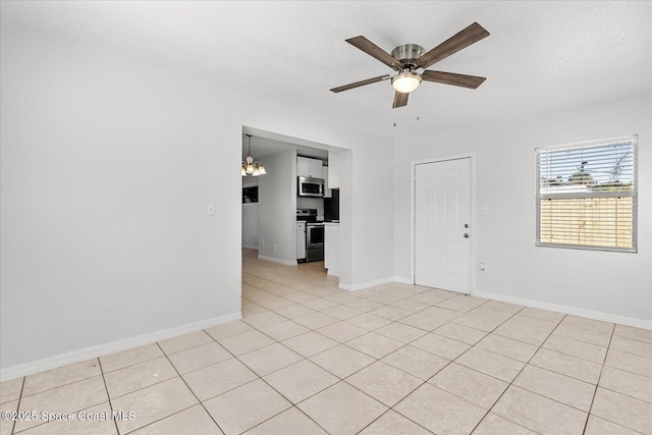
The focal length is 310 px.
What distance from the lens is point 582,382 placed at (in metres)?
2.09

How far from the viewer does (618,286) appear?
3.26 m

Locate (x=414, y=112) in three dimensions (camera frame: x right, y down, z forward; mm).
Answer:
(1073, -1278, 3754)

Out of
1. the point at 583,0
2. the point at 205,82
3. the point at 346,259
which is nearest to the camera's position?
the point at 583,0

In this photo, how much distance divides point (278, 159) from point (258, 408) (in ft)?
18.8

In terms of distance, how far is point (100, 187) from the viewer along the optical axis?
95.7 inches

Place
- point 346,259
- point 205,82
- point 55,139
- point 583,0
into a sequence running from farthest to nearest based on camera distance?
point 346,259, point 205,82, point 55,139, point 583,0

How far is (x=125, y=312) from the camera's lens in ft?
8.38

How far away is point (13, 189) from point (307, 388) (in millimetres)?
2399

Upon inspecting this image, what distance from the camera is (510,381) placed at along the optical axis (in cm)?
210

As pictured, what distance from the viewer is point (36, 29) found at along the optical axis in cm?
213

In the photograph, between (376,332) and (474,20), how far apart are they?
8.50 ft

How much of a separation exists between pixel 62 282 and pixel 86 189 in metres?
0.71

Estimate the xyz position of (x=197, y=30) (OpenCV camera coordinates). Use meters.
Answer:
(-0.88, -1.29, 2.12)

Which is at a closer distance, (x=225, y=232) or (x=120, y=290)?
(x=120, y=290)

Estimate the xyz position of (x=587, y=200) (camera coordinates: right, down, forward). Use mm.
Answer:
(2948, -195, 3477)

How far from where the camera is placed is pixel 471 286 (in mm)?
4324

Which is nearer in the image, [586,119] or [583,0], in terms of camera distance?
[583,0]

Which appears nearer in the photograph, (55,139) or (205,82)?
(55,139)

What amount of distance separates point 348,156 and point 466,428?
3553 mm

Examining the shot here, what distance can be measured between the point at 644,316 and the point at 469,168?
7.90ft

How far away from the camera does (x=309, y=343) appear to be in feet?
8.82

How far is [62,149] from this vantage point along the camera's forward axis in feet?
7.47
